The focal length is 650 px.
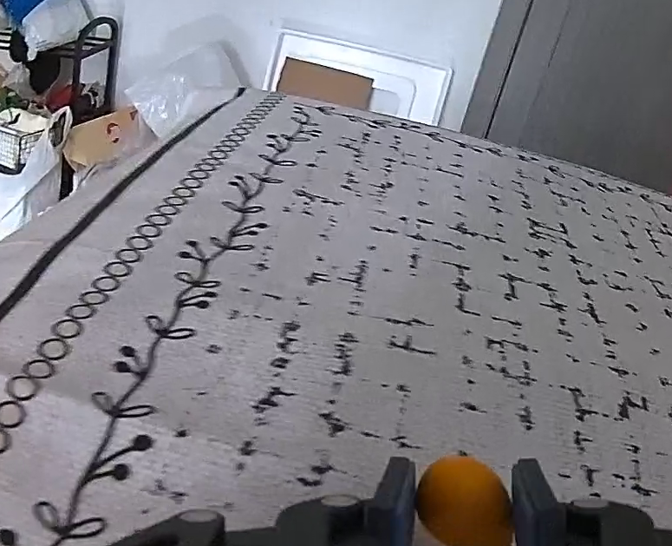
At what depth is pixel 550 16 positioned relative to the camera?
148.6 centimetres

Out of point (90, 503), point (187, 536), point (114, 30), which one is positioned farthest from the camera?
point (114, 30)

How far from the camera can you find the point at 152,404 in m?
0.193

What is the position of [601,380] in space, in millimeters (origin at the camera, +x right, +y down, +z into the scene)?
(105, 42, 238)

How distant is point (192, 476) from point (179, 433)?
0.016 metres

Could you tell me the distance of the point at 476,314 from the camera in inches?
10.45

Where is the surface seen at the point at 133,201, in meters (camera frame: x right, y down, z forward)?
(-0.099, -0.035, 0.301)

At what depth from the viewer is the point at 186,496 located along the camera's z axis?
0.167m

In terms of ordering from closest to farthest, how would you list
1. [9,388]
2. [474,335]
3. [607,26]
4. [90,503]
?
[90,503], [9,388], [474,335], [607,26]

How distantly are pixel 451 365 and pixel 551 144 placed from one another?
1.562 meters

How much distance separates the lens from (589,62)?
1.524m

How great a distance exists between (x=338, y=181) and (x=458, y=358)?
159 millimetres

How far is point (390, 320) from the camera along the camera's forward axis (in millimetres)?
251

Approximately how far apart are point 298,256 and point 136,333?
9.1cm

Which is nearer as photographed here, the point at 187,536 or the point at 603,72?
the point at 187,536

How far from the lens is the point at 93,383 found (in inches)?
7.67

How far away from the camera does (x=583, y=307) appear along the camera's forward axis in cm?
29.1

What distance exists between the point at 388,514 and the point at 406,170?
315 mm

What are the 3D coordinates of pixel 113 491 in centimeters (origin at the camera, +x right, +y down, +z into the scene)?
(-6.3, 5.8, 16.4)

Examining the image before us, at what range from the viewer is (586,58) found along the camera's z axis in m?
1.522

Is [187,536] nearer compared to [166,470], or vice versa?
[187,536]

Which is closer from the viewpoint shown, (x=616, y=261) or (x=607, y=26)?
(x=616, y=261)

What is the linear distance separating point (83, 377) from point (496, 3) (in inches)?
61.60
